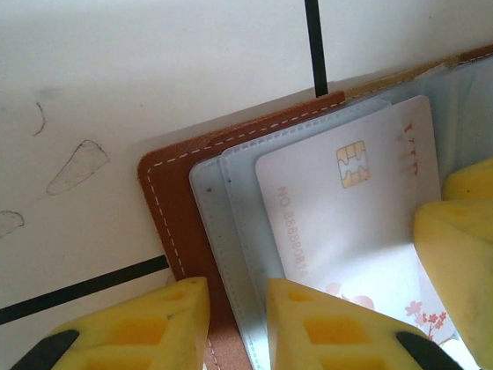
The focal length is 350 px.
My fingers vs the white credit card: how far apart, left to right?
Right by 0.029 m.
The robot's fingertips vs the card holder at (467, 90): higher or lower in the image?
Lower.
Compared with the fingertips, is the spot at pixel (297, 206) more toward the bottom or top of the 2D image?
Top.
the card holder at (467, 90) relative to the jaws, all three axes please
Right by 0.069 m, up by 0.047 m, forward by 0.034 m.
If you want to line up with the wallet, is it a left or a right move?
Left.
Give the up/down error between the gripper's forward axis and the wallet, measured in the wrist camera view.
Up by 0.033 m.
